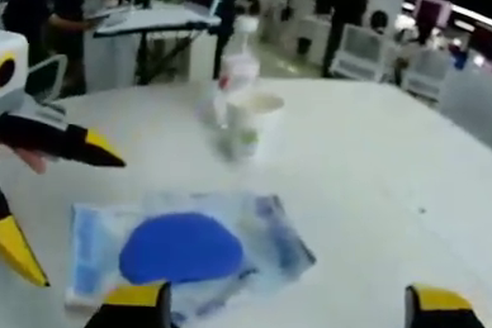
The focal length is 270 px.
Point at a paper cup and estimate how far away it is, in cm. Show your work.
Pixel: (252, 113)
Opposite edges: (227, 125), (277, 125)
Apparent size = 277 - 227 = 50 px
Actual size ≈ 6.2 cm
Depth = focal length × actual size / apparent size = 270 × 6.2 / 50 = 33.5 cm
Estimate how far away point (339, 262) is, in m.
0.250
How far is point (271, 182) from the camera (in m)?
0.331
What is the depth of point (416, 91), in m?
2.457
